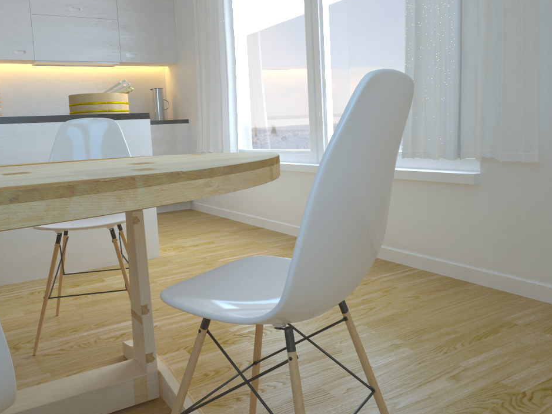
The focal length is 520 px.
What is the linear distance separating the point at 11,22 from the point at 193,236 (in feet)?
8.55

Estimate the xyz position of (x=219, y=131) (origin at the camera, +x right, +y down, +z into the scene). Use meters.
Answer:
(-0.49, -0.66, 4.52)

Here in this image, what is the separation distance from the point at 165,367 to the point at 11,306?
4.50 ft

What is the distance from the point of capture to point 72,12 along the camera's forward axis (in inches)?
190

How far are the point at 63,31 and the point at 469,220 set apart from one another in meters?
4.08

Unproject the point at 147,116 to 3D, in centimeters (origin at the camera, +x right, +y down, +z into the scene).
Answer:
(-83, -58, 330)

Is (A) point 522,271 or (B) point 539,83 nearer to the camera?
(B) point 539,83

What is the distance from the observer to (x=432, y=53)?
8.23 ft

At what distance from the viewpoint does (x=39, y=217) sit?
90 centimetres

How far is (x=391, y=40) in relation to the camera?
2.98 m

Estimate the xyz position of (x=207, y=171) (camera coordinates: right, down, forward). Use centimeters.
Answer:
(-16, -8, 117)

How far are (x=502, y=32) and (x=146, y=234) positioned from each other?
2352 mm

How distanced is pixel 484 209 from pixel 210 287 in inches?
69.2

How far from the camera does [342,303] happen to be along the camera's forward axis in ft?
3.85

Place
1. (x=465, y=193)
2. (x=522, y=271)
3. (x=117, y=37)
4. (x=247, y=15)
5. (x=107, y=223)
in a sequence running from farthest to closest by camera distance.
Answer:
1. (x=117, y=37)
2. (x=247, y=15)
3. (x=465, y=193)
4. (x=522, y=271)
5. (x=107, y=223)

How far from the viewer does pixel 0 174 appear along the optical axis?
1284mm

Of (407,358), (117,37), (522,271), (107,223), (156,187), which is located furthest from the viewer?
(117,37)

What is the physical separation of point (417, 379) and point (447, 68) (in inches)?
57.3

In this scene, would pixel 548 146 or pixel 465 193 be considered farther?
pixel 465 193

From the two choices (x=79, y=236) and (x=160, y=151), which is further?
(x=160, y=151)

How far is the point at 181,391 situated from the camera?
1.12 m

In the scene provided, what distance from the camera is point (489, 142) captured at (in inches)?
90.2

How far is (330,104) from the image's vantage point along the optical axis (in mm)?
3516
